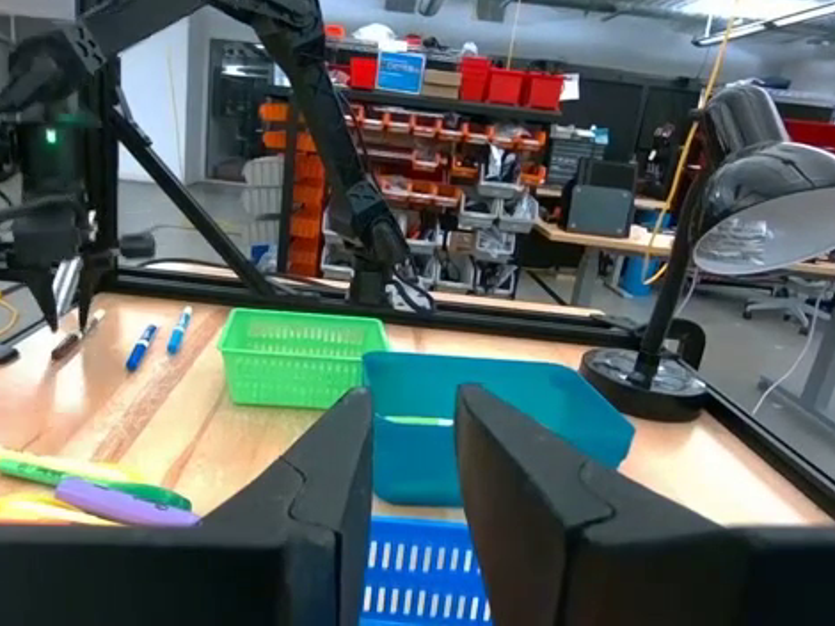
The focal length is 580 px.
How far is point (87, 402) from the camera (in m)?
0.481
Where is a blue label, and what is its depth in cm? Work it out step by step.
Pixel: (398, 64)
Endpoints: (377, 71), (421, 74)
Apparent size = sqrt((421 - 377)**2 + (74 - 71)**2) = 44 px
Real size ~ 16.3 cm
Distance from the camera = focal length * real size / apparent size = 580 * 16.3 / 44 = 214.9 cm
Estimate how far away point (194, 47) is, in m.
4.272
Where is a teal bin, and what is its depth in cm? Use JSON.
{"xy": [414, 379], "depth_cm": 49.5}
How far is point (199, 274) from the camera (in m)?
0.788
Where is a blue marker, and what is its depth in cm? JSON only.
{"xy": [150, 331], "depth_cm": 61.8}
